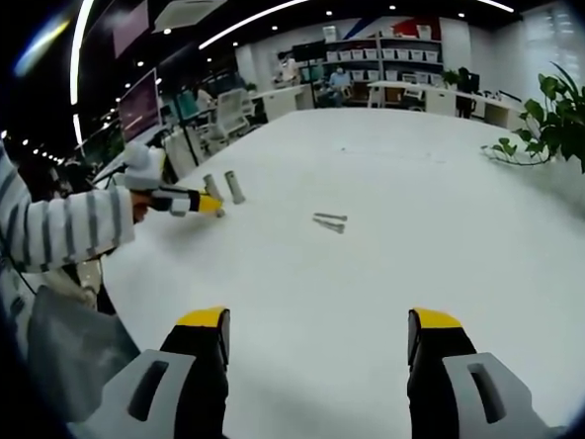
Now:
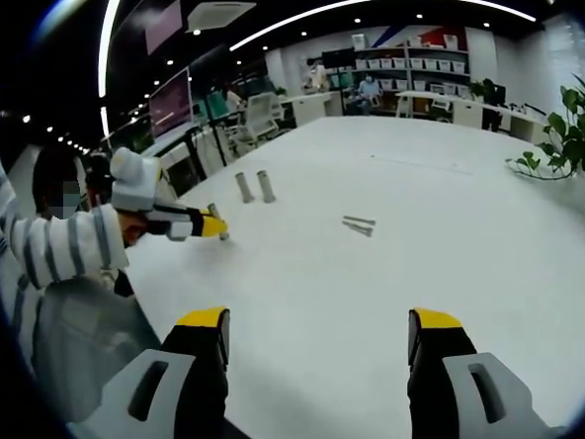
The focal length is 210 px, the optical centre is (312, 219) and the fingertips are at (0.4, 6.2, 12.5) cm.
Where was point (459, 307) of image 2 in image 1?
[443, 302]
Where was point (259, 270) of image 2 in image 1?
[233, 274]
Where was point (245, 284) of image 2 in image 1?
[221, 288]
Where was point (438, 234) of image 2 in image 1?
[414, 227]
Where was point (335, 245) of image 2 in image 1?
[307, 244]
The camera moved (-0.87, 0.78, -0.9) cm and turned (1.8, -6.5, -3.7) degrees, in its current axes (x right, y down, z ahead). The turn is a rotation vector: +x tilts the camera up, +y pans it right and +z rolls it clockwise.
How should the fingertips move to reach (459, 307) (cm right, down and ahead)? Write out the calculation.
In image 1: (443, 302)
Lens distortion: too large to triangulate
Depth by eye ~ 17.4 cm
Right of the camera ~ 16.1 cm
Down from the camera ~ 9.7 cm
From the fingertips = (right, down, depth) - fingertips = (16.1, 9.7, 17.4) - (0.4, 6.2, 12.5) = (15.7, 3.5, 4.9) cm
Between the fingers? no
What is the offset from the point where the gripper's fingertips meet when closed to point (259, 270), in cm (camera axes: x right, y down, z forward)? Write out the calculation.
In image 1: (233, 274)
Lens distortion: small
Corrected for the turn = (233, 274) rotated by (-1.8, 6.5, 3.7) degrees = (255, 275)
Shift in y = 275 - 270 = 5 px, too small to triangulate
Depth by eye ~ 27.5 cm
Right of the camera ~ -7.3 cm
Down from the camera ~ 7.0 cm
From the fingertips = (right, down, depth) - fingertips = (-7.3, 7.0, 27.5) - (0.4, 6.2, 12.5) = (-7.7, 0.8, 15.0) cm
Between the fingers? no
